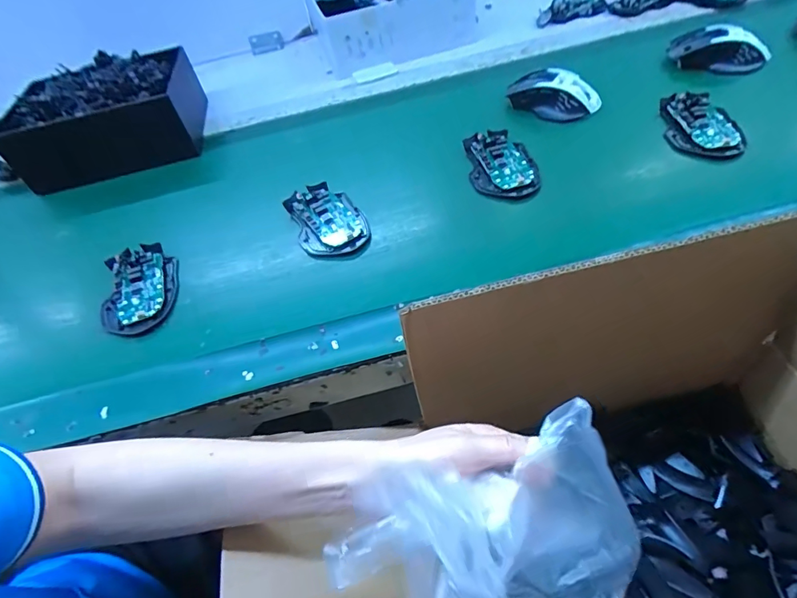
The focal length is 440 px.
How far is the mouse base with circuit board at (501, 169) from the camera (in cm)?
49.4
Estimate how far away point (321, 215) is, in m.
0.47
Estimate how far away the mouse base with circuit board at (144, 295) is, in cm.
46.0
